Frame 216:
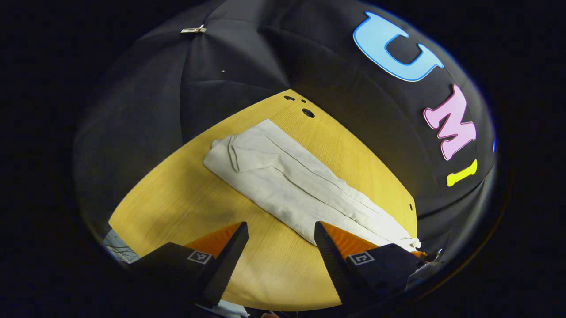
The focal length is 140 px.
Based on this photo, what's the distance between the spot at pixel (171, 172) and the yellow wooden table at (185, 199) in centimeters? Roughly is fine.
5 cm

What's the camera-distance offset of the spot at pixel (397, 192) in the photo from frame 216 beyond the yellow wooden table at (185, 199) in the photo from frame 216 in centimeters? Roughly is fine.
41 cm

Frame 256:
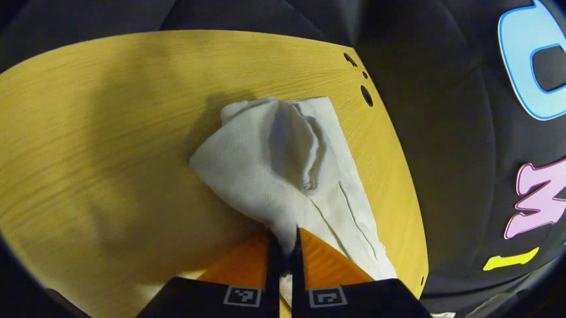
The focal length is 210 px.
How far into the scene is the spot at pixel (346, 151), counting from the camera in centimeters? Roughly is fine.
25 cm

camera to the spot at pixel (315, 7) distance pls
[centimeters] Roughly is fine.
41 cm

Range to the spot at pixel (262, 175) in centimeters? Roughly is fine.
14 cm

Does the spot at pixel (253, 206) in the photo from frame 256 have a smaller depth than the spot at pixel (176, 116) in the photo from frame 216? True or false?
true

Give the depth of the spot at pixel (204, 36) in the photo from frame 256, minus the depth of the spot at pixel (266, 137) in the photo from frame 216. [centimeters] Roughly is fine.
-16 cm

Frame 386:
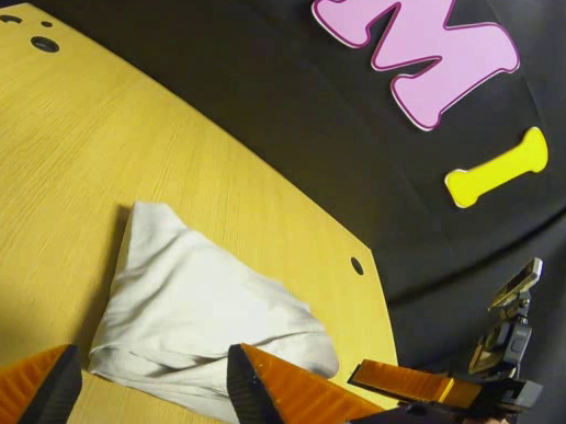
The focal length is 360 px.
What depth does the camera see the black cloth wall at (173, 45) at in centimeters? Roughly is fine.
58 cm

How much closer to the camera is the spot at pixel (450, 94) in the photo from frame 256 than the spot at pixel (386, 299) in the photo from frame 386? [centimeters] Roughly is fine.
93 cm

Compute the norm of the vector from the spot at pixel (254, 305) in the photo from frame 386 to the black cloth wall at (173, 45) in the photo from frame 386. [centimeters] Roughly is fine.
54 cm

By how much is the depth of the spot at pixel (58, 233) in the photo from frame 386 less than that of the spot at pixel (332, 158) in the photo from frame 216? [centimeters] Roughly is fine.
11 cm

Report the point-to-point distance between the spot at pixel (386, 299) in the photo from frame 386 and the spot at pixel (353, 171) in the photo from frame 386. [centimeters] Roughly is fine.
70 cm

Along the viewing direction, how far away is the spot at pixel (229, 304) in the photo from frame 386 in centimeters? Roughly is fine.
35 cm

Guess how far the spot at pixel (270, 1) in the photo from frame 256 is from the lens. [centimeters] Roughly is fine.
39 cm

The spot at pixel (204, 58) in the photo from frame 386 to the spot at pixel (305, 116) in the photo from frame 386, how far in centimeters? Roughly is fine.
24 cm

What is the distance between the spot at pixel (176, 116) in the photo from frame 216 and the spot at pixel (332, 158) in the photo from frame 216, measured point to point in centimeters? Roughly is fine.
58 cm

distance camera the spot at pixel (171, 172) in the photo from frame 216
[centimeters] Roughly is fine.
16 cm

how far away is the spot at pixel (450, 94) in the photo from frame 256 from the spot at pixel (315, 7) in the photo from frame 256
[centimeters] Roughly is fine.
43 cm

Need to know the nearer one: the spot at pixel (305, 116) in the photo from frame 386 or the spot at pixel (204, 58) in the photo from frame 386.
the spot at pixel (204, 58) in the photo from frame 386

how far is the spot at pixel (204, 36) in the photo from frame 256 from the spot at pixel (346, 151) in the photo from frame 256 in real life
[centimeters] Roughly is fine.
21 cm

